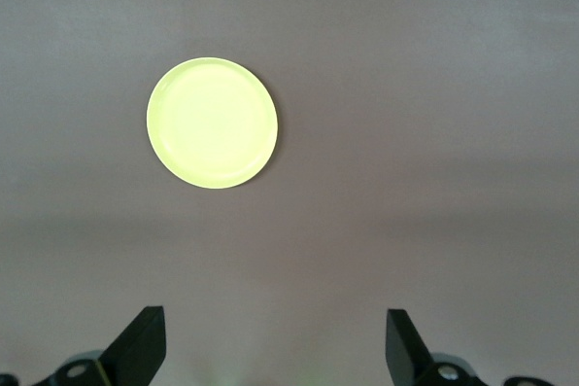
Does the extended centerline of the gripper come within 2 inches of the yellow plate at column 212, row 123? Answer: no
how much further forward from the jaw tips to the yellow plate Answer: around 15.7 inches
